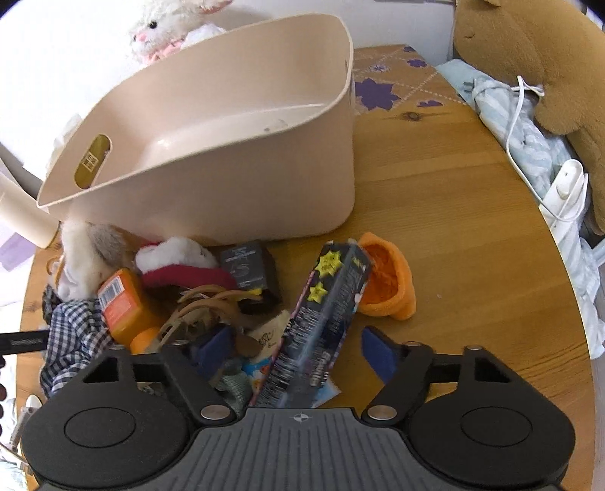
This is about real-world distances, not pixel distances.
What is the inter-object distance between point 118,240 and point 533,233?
0.348 m

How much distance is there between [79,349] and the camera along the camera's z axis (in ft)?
0.524

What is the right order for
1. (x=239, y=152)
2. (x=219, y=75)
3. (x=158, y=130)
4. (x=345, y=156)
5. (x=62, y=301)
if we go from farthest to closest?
(x=158, y=130)
(x=219, y=75)
(x=62, y=301)
(x=345, y=156)
(x=239, y=152)

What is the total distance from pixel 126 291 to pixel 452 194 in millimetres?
277

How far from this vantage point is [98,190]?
0.460 ft

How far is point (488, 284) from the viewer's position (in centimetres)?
17.7

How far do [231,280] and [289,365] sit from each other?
0.223 ft

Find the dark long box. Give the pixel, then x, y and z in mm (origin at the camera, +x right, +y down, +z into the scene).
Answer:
(321, 321), at (12, 29, 145)

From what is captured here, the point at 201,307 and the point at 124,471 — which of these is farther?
the point at 201,307

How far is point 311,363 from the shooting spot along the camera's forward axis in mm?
141

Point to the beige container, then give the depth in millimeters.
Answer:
[235,151], 122 millimeters

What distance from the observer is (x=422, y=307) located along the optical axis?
0.602ft

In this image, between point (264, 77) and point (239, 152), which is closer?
point (239, 152)

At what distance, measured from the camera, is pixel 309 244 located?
0.734ft

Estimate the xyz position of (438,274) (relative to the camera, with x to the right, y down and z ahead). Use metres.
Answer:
(0.102, 0.007, 0.190)

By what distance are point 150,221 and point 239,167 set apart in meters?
0.091

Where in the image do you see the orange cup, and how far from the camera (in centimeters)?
(386, 280), 17.7 centimeters

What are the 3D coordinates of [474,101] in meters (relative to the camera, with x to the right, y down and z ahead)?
(0.199, -0.186, 0.236)

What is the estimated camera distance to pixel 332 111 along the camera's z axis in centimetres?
11.5

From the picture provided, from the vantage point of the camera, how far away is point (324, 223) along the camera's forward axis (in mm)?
201
